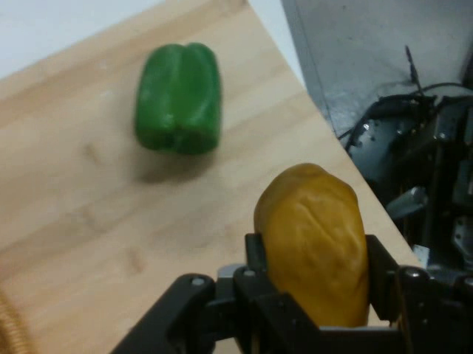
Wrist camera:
Query: Give your best guess for how wide the pepper at (178, 113) is. No need to be exact. Spell it out.
Result: sixty-two millimetres
